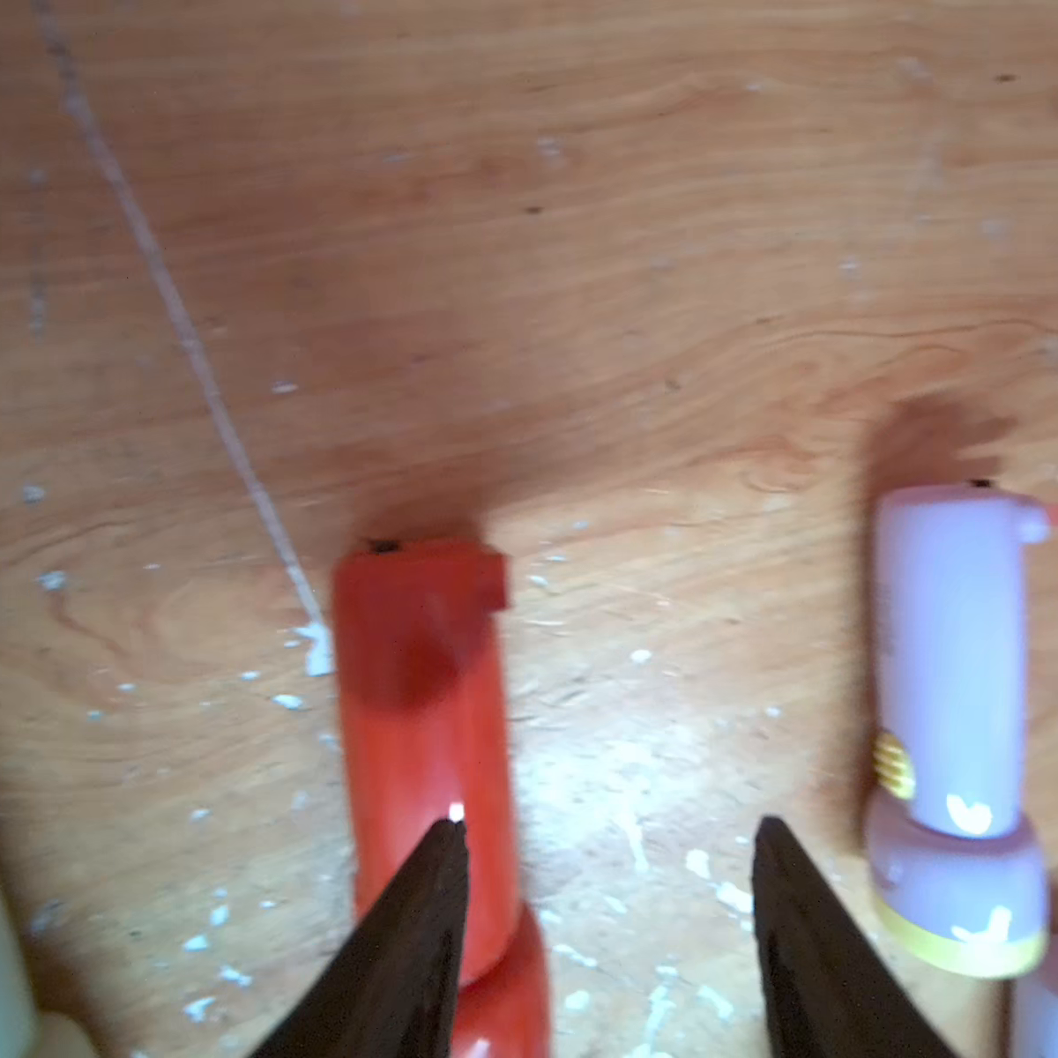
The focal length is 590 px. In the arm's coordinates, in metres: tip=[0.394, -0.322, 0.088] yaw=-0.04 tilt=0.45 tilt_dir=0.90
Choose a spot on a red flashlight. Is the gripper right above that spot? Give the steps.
Red flashlight: pixel (421, 724)
Spot straight below the gripper: (534, 681)
Error right in the picture ≈ -0.028 m
Error up in the picture ≈ 0.006 m (as if seen from straight overhead; perspective puts the point's pixel below the landing spot)
Picture right, in the arm's axes = (cos(yaw), sin(yaw)) = (cos(-0.04), sin(-0.04)) = (0.999, -0.040)
Picture up, in the arm's axes = (-sin(yaw), cos(yaw)) = (0.040, 0.999)
Move = error right × picture right + error up × picture up = -0.028 × (0.999, -0.040) + 0.006 × (0.040, 0.999) = (-0.028, 0.007) m
Goal = tip + move = (0.394, -0.322) + (-0.028, 0.007) = (0.366, -0.315) m
Length of the move = √((-0.028)² + 0.007²) = 0.029 m
Lined up (within 0.02 m)? 0.029 ≥ 0.02, so no
